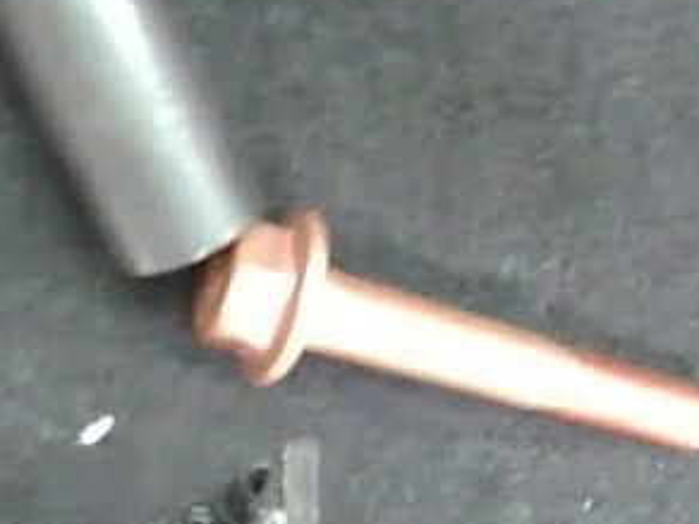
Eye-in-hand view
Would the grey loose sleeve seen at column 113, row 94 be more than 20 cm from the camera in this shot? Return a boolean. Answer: false
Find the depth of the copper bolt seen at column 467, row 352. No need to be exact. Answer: 14 cm
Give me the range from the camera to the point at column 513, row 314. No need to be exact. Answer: 14 cm
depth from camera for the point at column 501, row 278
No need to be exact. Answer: 14 cm
